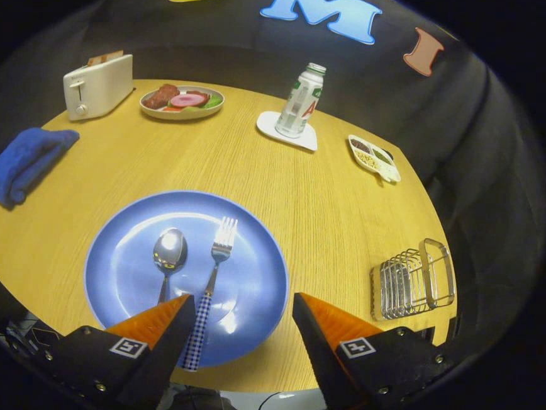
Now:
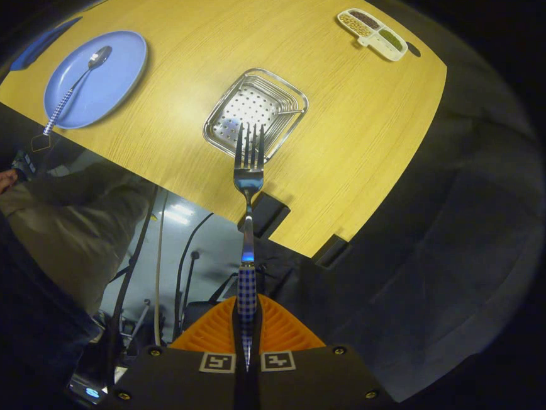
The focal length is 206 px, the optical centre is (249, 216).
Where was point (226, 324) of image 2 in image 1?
on the gripper
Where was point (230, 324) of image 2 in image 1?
on the gripper
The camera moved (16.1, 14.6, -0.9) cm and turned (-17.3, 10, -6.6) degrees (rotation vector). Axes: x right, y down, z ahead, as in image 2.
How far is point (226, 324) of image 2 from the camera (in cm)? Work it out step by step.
Same point in image 1: it moves with the camera, so can't triangulate
Estimated depth ≈ 10.2 cm
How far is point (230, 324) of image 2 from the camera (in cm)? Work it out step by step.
Same point in image 1: it moves with the camera, so can't triangulate
Estimated depth ≈ 10.1 cm
